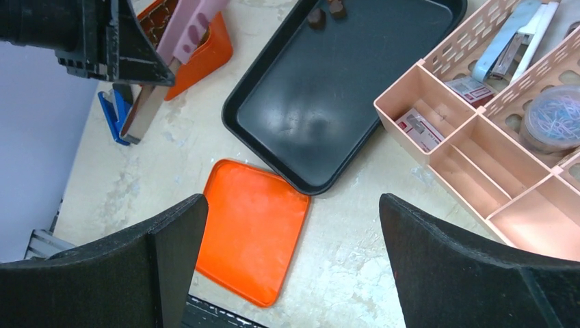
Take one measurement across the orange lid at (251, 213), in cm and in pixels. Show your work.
Real size ≈ 18.9 cm
Endpoints: (226, 288), (265, 172)
Size in pixels = √((265 - 226)² + (288 - 172)²) = 122 px
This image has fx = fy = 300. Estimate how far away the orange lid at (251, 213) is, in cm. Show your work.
Depth = focal length × real size / size in pixels = 300 × 18.9 / 122 = 46.5 cm
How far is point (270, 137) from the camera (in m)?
0.481
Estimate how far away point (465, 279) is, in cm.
7.5
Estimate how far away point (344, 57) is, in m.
0.455
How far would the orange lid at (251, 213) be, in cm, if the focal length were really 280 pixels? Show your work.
Depth = focal length × real size / size in pixels = 280 × 18.9 / 122 = 43.4 cm
